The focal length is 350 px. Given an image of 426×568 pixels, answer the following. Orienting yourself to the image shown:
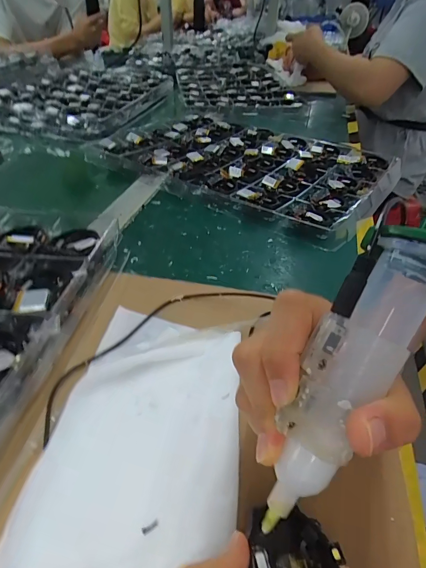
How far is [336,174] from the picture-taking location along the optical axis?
530 mm

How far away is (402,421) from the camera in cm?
13.1

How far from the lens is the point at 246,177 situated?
525mm

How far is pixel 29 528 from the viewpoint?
0.185 meters

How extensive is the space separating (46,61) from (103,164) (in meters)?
0.614

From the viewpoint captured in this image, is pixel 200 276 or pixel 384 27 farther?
pixel 384 27

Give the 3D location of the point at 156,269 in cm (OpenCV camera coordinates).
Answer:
(-6.0, -1.6, 37.3)

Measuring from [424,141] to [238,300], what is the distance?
94.3cm

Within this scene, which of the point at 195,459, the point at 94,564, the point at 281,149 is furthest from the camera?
the point at 281,149

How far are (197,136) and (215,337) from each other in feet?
1.571

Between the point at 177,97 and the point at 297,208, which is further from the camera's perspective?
the point at 177,97

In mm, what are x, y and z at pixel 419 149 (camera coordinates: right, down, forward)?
(567, -369, 964)

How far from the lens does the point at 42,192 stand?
2.764 feet

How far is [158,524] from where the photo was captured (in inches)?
7.43

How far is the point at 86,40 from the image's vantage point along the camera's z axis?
121.2 cm

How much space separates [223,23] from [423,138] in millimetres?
1563

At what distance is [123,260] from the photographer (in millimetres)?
383

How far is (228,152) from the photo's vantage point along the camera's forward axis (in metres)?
0.602

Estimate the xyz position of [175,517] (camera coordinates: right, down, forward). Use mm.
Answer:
(-20, 127, 191)

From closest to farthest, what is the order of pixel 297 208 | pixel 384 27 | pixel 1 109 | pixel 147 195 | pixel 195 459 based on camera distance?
pixel 195 459 < pixel 297 208 < pixel 147 195 < pixel 1 109 < pixel 384 27

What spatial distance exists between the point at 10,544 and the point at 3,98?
84.0 centimetres

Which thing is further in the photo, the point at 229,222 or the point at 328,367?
the point at 229,222

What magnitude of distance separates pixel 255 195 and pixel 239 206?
0.097ft
